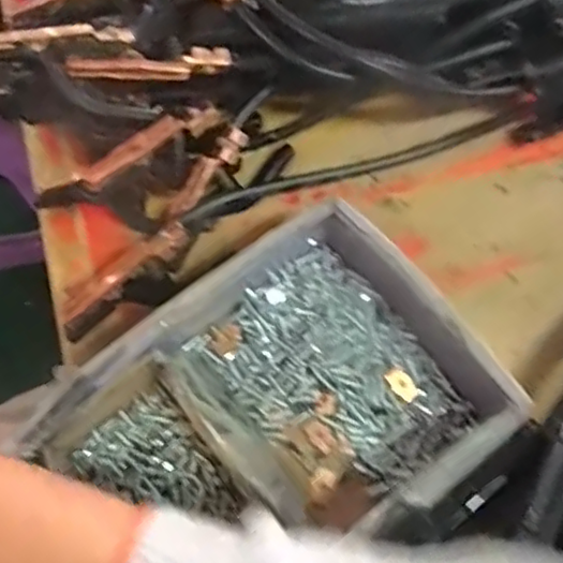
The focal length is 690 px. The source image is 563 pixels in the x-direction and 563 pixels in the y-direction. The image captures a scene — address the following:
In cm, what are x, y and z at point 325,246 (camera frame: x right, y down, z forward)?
(2.8, -2.3, 45.8)

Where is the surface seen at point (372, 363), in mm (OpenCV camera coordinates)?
(56, 51, 436)

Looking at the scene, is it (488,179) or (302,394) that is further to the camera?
(488,179)

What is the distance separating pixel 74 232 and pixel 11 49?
122mm

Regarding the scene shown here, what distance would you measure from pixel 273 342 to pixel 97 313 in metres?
0.113

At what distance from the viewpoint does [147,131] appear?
1.390ft

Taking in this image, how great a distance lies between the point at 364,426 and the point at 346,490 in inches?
1.59

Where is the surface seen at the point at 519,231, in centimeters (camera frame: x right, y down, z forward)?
(16.3, -3.4, 49.2)

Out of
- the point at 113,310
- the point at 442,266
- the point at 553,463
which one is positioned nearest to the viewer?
the point at 553,463

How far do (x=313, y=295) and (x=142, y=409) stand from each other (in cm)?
13.0

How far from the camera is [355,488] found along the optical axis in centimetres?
42.8

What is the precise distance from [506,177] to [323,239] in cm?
14.7

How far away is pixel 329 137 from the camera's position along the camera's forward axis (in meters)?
0.498

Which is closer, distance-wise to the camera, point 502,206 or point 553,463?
point 553,463

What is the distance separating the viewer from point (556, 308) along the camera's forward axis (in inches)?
18.74

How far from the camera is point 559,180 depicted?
1.653 feet

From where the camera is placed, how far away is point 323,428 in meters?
0.436

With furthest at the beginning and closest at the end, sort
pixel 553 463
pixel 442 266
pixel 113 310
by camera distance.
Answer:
pixel 442 266
pixel 113 310
pixel 553 463

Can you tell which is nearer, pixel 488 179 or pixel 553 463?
pixel 553 463

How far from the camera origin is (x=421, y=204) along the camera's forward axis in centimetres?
49.0

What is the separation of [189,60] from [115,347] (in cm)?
17.6

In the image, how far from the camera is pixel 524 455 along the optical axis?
0.398 m

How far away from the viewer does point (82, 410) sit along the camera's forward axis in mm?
389
